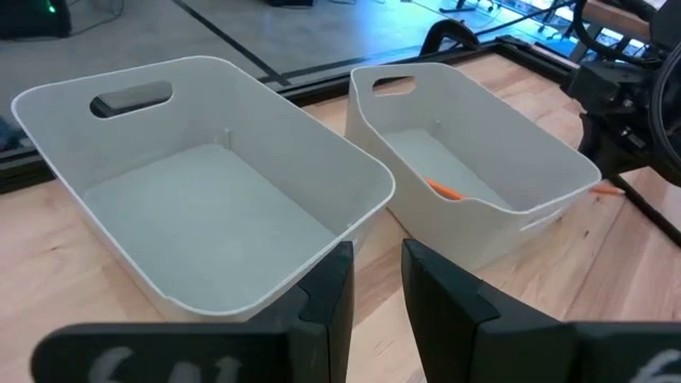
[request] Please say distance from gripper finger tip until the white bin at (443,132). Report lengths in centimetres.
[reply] 31.7 centimetres
